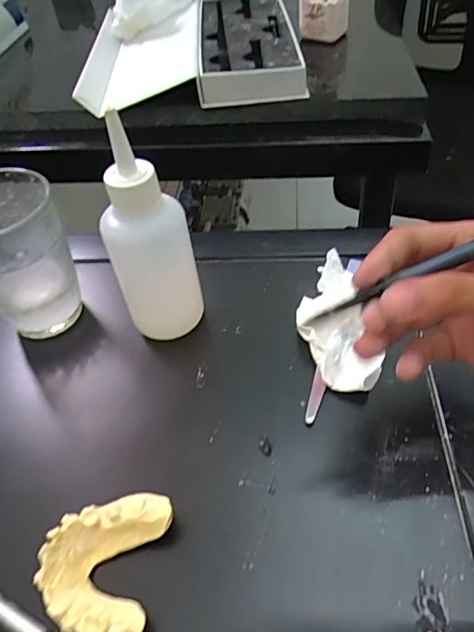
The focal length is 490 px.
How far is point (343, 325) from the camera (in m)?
0.307
